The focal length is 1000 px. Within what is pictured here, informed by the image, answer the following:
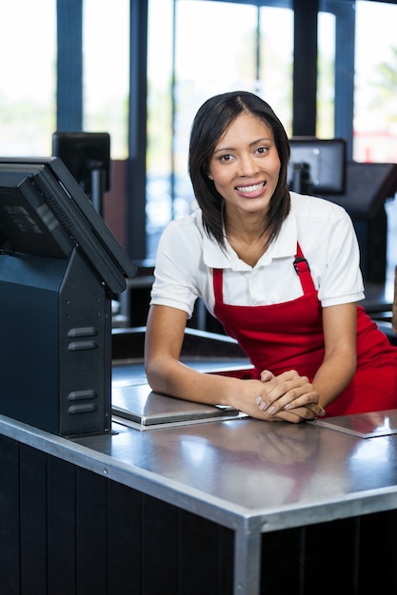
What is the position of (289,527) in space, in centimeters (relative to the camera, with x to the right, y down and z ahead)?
(12, 31, 133)

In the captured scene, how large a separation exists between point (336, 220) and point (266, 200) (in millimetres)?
163

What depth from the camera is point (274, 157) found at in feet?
6.96

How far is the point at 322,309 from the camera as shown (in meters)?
2.20

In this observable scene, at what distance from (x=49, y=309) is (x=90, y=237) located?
0.15 meters

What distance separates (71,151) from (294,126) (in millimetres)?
4617

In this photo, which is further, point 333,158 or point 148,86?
point 148,86

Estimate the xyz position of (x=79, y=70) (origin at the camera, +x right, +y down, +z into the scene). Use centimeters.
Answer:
(-93, -177, 784)

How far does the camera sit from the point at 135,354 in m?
3.13

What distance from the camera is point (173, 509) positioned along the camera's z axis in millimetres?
1456

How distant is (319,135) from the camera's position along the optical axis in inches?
363

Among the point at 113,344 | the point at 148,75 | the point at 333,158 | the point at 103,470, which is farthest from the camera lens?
the point at 148,75

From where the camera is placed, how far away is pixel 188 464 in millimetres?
1566

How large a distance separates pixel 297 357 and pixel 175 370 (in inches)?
13.2

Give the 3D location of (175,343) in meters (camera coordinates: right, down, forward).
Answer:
(-0.05, 0.10, 2.22)

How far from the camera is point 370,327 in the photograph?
2.43 m

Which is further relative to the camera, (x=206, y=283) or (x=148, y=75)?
(x=148, y=75)

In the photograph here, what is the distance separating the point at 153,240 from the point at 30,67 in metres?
1.73

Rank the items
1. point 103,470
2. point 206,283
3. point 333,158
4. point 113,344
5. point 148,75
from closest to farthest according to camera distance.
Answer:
point 103,470 < point 206,283 < point 113,344 < point 333,158 < point 148,75

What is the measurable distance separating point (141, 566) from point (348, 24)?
8.18 m

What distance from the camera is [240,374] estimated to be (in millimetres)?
2451

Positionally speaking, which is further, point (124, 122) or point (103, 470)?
point (124, 122)

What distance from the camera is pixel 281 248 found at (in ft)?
7.07
